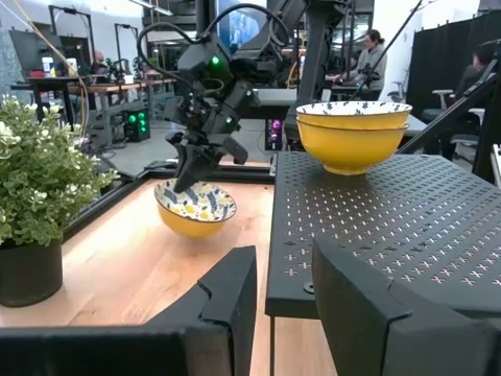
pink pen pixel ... Not visible.
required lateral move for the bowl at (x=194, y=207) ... left
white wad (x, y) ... White wad not found.
